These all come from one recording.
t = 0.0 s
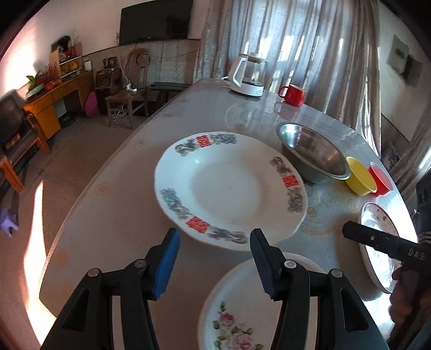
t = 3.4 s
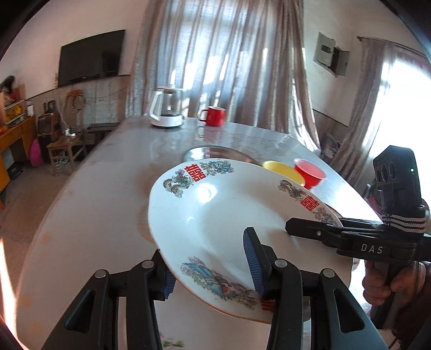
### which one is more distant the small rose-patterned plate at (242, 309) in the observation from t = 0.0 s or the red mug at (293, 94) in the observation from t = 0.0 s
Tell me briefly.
That's the red mug.

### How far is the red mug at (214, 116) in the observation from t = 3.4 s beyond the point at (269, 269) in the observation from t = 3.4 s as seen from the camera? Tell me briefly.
Around 25.0 in, I think.

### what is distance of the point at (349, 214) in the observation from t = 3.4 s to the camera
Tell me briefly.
About 14.5 in from the camera.

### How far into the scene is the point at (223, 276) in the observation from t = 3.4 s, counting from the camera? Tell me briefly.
Close to 3.9 in.

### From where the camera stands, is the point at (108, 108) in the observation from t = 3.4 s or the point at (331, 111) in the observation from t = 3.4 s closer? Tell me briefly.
The point at (108, 108) in the observation from t = 3.4 s is in front.

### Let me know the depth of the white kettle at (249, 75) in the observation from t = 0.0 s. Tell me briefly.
It's about 19.9 in away.

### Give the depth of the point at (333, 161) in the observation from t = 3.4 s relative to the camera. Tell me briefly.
The camera is 82.4 in from the point at (333, 161) in the observation from t = 3.4 s.

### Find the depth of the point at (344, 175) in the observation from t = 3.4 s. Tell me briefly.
Around 77.1 in.

